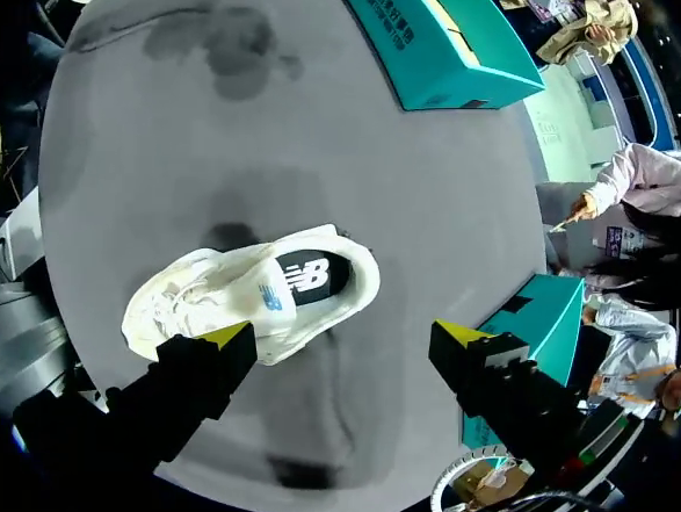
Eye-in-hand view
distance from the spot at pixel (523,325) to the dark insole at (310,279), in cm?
distance from the spot at pixel (523,325) to the dark insole at (310,279) is roughly 37.9 centimetres
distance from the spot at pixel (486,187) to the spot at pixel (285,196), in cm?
distance from the spot at pixel (486,187) to the spot at pixel (285,196) is roughly 35.4 centimetres
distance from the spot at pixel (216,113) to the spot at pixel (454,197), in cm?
distance from the spot at pixel (216,113) to the spot at pixel (454,197) is roughly 37.0 centimetres
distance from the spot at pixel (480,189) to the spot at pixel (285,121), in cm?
distance from the spot at pixel (480,189) to the spot at pixel (285,121) is roughly 34.3 centimetres
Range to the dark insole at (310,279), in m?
The z-distance from the camera to the dark insole at (310,279) is 0.246 metres.
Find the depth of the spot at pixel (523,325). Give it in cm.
In camera coordinates, the spot at pixel (523,325) has a depth of 33.5 centimetres.
